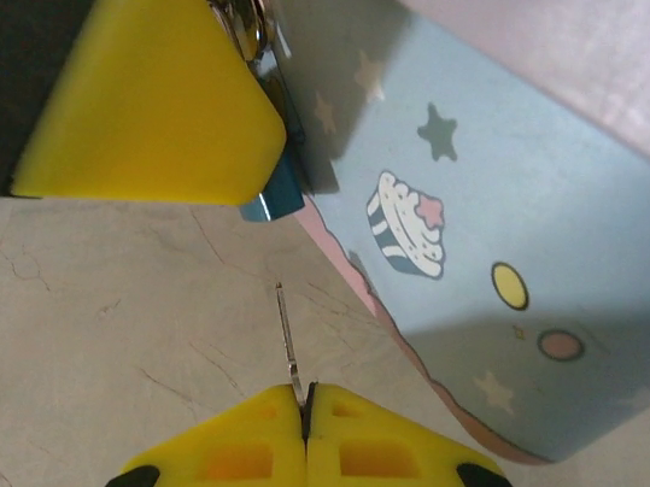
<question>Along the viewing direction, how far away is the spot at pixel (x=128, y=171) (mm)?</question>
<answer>60 millimeters</answer>
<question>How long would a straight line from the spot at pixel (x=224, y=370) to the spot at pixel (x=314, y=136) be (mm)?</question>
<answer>105 millimeters</answer>
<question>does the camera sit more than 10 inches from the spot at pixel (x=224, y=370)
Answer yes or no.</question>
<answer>no</answer>
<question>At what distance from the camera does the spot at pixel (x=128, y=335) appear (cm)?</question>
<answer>18.0 centimeters</answer>
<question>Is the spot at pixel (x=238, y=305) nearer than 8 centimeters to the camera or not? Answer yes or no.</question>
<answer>no</answer>
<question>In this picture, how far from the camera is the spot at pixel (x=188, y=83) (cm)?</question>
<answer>6.2 centimeters</answer>
